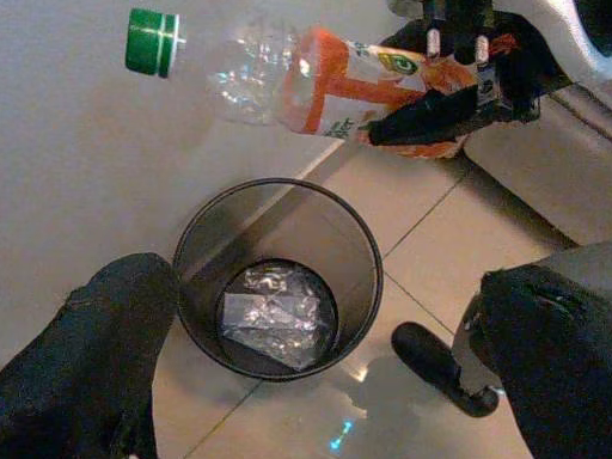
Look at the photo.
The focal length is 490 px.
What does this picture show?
It shows a gripper holding a plastic bottle near an open bin on a tiled floor.
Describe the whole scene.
A dark gripper holds a clear plastic bottle with a green cap and an orange label near a round bin. The bin stands on a shiny tiled floor beside a pale wall and has crumpled clear plastic inside. More dark parts, probably belonging to the gripper or robot, show at the lower left and right.
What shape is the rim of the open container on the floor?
The rim is round.
How far is the surface at x=398, y=286 from me, looking through this camera? A rough figure will do. Spell it out.
thirty-two inches
